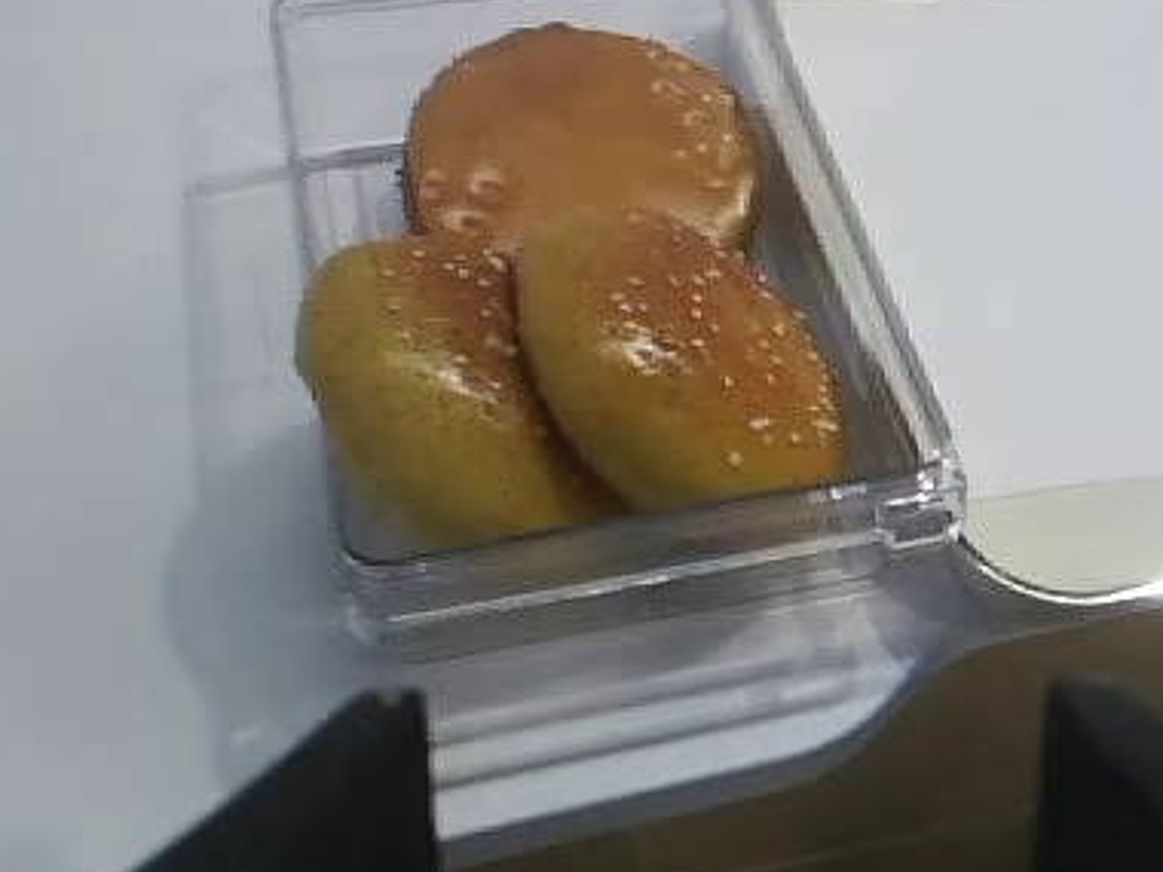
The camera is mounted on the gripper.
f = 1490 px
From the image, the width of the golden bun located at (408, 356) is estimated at 1.7 inches.
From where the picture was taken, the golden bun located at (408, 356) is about 11.8 inches away.
